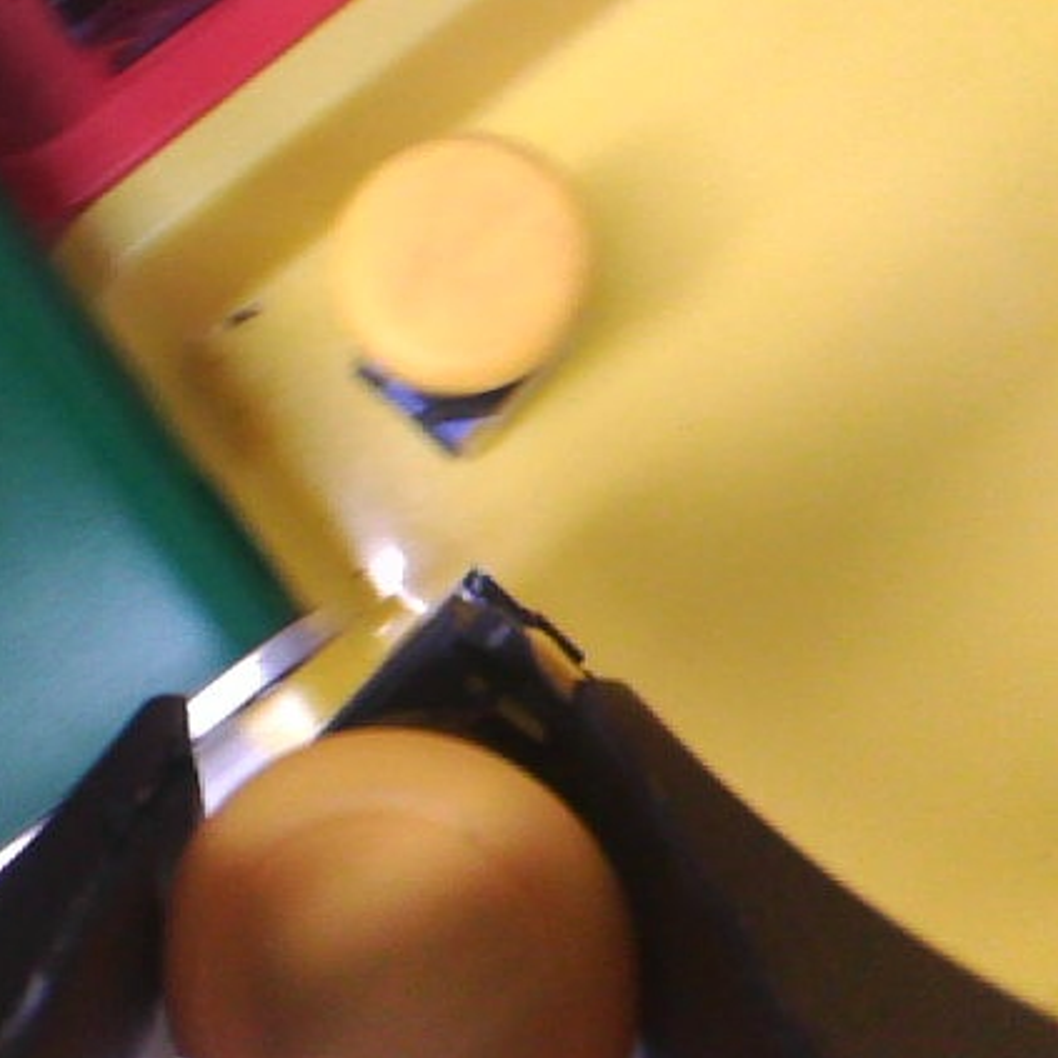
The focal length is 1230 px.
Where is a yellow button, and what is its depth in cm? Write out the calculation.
Location: (463, 238)
Opposite edges: (460, 138), (460, 393)
Size in the image = 393 - 138 = 255 px
Physical size ≈ 3.9 cm
Depth = focal length × physical size / size in the image = 1230 × 3.9 / 255 = 18.8 cm
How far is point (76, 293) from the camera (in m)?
0.202
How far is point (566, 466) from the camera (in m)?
0.248
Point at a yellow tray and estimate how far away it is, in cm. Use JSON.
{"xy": [841, 483], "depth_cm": 24.5}
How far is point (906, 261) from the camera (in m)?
0.250
